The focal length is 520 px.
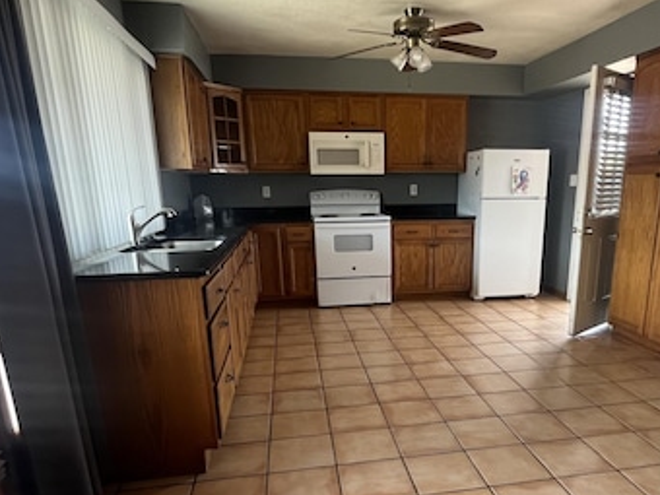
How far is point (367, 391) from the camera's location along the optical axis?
306 centimetres

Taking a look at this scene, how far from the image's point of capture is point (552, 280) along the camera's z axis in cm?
563

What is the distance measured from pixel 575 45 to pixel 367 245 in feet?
8.23

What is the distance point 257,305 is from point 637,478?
3932 mm

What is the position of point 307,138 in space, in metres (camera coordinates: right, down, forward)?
(-0.16, -1.02, 5.43)

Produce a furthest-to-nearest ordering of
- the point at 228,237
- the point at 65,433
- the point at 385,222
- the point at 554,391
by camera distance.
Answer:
the point at 385,222, the point at 228,237, the point at 554,391, the point at 65,433

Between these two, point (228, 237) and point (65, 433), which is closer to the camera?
point (65, 433)

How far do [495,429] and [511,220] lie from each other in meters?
3.13

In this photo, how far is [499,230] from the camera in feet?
17.0

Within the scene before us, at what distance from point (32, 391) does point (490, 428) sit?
1987 mm

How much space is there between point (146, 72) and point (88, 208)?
5.11ft

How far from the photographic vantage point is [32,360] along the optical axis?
1.87 meters

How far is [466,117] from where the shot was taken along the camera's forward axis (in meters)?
5.61

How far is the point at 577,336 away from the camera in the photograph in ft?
12.8

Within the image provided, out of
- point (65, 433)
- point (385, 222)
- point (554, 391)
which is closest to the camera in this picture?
point (65, 433)

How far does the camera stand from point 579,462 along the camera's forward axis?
2.09 meters

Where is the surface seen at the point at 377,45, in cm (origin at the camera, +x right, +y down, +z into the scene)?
(46, -167, 470)

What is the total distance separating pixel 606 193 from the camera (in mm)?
3874

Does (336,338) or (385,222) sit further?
(385,222)

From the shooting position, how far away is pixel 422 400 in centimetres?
286

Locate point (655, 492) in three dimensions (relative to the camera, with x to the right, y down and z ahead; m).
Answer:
(1.34, 1.00, 1.83)

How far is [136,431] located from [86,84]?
1741mm

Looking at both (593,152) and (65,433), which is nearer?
(65,433)
